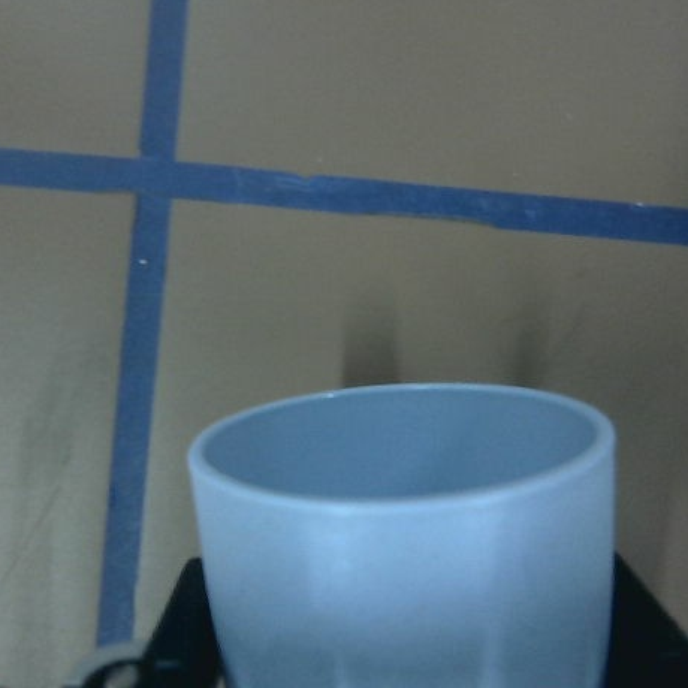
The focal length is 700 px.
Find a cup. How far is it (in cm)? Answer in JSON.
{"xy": [403, 534], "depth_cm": 11.3}
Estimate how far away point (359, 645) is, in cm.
11.8
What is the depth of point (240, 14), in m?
0.186
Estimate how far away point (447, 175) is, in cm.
18.6
